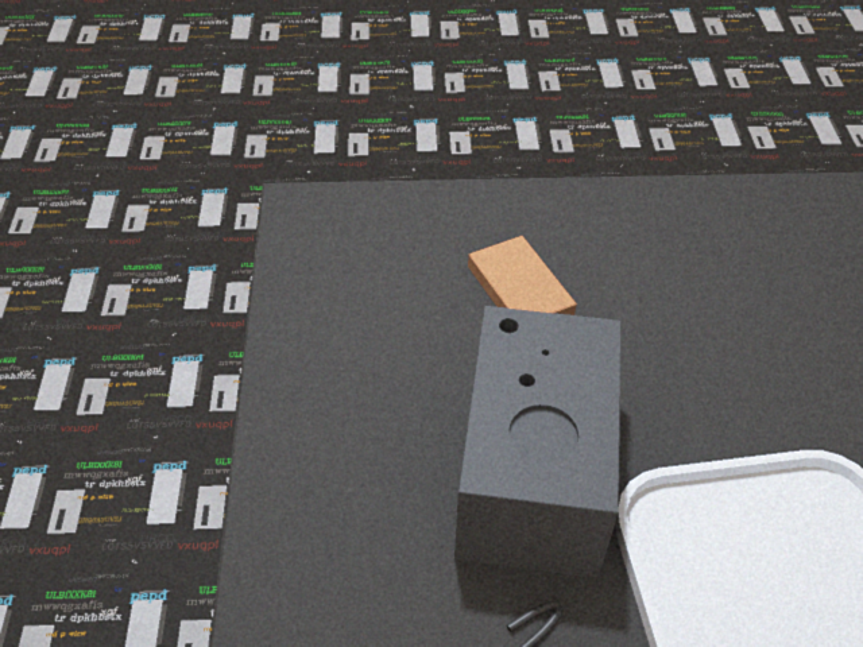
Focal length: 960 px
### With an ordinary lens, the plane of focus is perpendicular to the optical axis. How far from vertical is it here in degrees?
49 deg

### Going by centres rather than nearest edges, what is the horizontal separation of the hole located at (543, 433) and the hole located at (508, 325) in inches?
3.2 inches

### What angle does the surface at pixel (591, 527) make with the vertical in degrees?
0 deg

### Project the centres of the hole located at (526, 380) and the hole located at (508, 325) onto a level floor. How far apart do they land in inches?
1.7 inches

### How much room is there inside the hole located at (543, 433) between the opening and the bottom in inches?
0.2 inches

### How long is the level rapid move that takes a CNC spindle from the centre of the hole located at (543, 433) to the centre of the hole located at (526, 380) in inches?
1.5 inches

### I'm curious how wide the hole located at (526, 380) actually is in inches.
0.4 inches

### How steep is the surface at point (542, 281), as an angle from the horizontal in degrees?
0 deg

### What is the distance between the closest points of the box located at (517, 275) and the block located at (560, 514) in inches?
1.6 inches

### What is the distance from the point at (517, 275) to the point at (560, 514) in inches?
9.2 inches

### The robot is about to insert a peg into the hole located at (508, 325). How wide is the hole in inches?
0.5 inches

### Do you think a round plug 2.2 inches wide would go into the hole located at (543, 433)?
nope

